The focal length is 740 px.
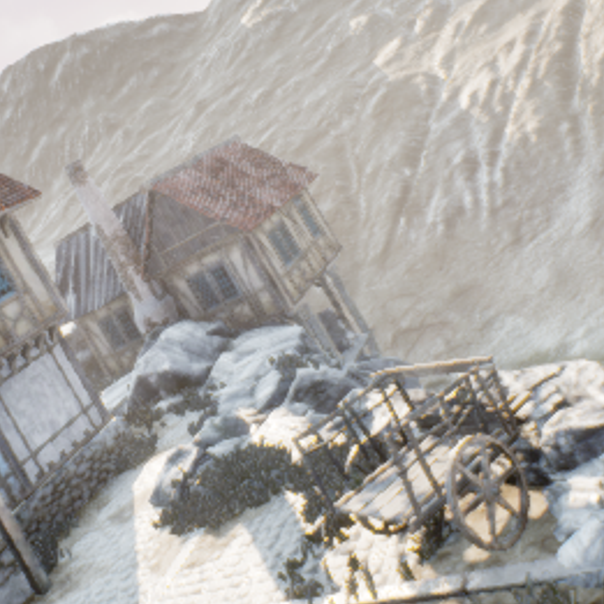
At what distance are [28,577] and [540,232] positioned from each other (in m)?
36.5

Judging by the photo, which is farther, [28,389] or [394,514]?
[28,389]

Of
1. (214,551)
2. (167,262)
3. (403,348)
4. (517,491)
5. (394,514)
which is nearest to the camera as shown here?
(394,514)

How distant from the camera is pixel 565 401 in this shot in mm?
10812

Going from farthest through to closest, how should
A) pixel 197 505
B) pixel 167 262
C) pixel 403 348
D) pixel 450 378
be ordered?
pixel 403 348 > pixel 450 378 > pixel 167 262 > pixel 197 505

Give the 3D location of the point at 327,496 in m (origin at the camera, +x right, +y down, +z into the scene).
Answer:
(0.21, 2.28, 9.63)

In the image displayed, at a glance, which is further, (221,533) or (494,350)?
(494,350)

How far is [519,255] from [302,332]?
25747mm

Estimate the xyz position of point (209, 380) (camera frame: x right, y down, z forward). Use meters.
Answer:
(-2.69, 2.14, 21.21)

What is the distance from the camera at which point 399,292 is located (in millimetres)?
46873

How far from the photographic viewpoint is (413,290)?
153 feet

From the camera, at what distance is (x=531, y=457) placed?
10.2 m

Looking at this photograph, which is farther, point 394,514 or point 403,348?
point 403,348

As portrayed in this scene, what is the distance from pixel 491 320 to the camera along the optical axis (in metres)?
41.5

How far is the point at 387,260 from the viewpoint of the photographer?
164 feet

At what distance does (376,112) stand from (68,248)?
130 feet

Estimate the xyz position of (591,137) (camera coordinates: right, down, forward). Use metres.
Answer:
(16.14, -9.77, 46.21)

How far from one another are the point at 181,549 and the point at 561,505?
20.7 feet

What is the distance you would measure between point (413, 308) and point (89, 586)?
3355 centimetres

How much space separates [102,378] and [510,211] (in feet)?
88.3

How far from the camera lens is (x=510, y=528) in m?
9.46

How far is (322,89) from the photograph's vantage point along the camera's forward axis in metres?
75.2

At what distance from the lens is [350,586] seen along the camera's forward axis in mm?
9368
